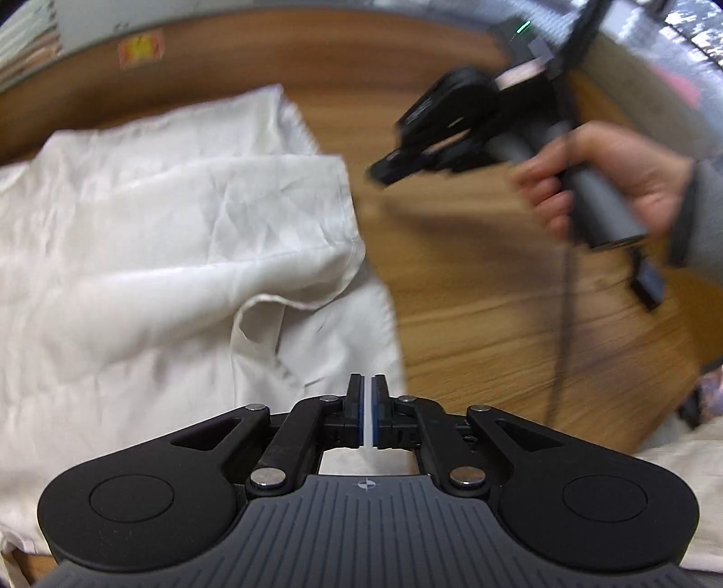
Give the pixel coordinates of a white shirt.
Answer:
(135, 253)

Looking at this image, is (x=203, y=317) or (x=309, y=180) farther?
(x=309, y=180)

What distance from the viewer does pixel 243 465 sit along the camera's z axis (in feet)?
0.23

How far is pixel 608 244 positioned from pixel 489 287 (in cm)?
16.3

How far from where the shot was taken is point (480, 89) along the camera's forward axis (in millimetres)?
168

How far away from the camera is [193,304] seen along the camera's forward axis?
242 mm

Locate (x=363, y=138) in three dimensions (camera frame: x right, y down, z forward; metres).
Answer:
(-0.007, -0.196, 0.383)

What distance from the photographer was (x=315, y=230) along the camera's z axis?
0.969 ft

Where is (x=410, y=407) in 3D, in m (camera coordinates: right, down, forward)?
(0.013, 0.034, 0.101)

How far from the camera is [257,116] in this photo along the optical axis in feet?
1.19

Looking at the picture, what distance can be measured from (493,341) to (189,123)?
42.2 centimetres

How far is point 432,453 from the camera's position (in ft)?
0.22

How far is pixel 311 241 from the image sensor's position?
28.9 cm

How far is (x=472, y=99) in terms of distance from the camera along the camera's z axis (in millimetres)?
178

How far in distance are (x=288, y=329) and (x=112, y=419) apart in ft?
0.52

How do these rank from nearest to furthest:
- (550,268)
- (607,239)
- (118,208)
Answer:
1. (607,239)
2. (118,208)
3. (550,268)

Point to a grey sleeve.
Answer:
(705, 217)

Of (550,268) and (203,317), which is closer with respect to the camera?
(203,317)

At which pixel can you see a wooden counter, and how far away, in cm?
(497, 316), 29.8 cm

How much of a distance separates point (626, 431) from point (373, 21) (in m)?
0.60
